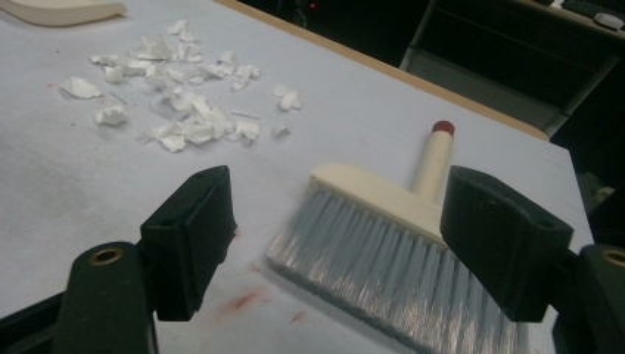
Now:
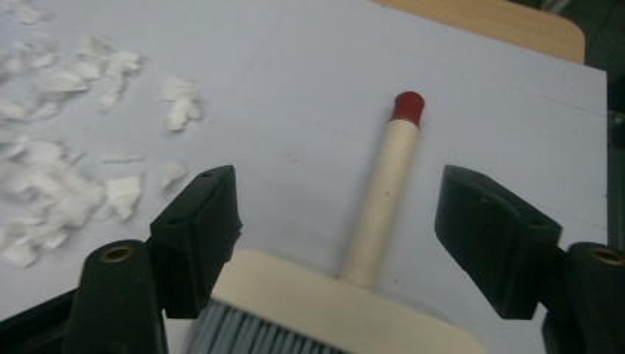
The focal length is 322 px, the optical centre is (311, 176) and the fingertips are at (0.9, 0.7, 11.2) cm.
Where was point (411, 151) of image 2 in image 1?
[450, 147]
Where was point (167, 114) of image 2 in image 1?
[277, 101]
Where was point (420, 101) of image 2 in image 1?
[452, 126]
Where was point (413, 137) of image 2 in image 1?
[450, 141]
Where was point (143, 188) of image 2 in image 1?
[260, 132]
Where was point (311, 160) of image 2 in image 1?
[378, 146]
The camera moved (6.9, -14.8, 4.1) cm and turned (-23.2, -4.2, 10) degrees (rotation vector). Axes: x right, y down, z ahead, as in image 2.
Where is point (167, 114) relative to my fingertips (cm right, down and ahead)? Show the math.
In image 1: (277, 101)
Lens distortion: small
Corrected for the turn = (277, 101) rotated by (23.2, 4.2, -10) degrees = (269, -52)
Parallax in y = -52 - 114 = -166 px
Pixels from centre = -52 - 176 = -228 px
Depth = (focal length * move down - pixels from centre * move ahead) / parallax = (322 * (-14.8) - (-228) * 4.1) / (-166) = (-4765.6 - (-934.8)) / (-166) = -3830.8 / (-166) = 23.1 cm
Right of the camera ≈ -10.5 cm
Down from the camera ≈ -4.5 cm
From the fingertips = (right, down, depth) - fingertips = (-10.5, -4.5, 23.1) - (0.9, 0.7, 11.2) = (-11.4, -5.2, 11.9) cm
Between the fingers? no
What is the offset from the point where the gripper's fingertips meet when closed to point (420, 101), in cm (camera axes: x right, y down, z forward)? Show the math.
In image 1: (452, 126)
Lens distortion: small
Corrected for the turn = (452, 126) rotated by (23.2, 4.2, -10) degrees = (485, -65)
Parallax in y = -65 - 101 = -166 px
Pixels from centre = -65 - 176 = -241 px
Depth = (focal length * move down - pixels from centre * move ahead) / parallax = (322 * (-14.8) - (-241) * 4.1) / (-166) = (-4765.6 - (-988.1)) / (-166) = -3777.5 / (-166) = 22.8 cm
Right of the camera = (x - centre x) * depth / focal length = (420 - 311) * 22.8 / 322 = 7.7 cm
Down from the camera = (y - centre y) * depth / focal length = (101 - 176) * 22.8 / 322 = -5.3 cm
From the fingertips = (right, down, depth) - fingertips = (7.7, -5.3, 22.8) - (0.9, 0.7, 11.2) = (6.8, -6.0, 11.6) cm
Between the fingers? no
